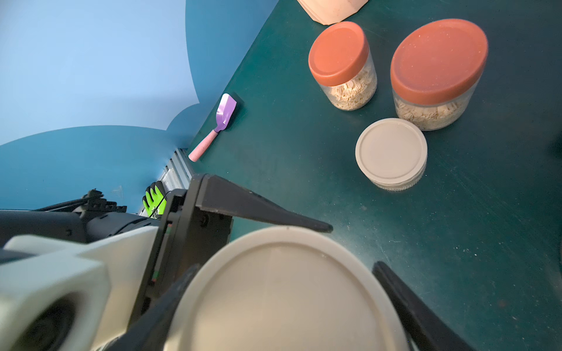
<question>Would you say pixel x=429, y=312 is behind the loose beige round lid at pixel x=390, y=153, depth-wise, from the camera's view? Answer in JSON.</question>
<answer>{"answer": false}</answer>
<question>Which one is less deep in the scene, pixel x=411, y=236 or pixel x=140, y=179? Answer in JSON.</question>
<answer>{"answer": "pixel x=411, y=236"}</answer>
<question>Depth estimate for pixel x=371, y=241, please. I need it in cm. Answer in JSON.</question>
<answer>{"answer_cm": 29.9}</answer>
